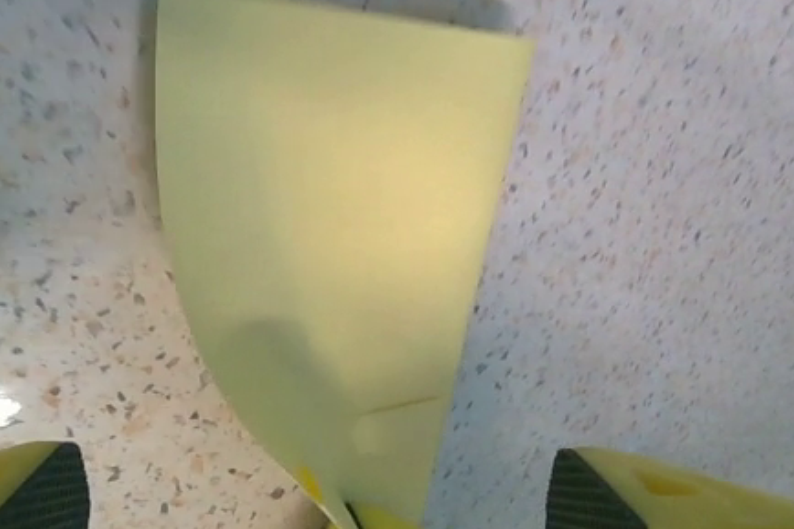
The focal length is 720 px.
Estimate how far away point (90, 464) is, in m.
0.15
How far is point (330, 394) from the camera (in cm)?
17.5
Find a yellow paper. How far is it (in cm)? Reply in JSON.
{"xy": [333, 143], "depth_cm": 15.2}
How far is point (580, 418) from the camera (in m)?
0.25
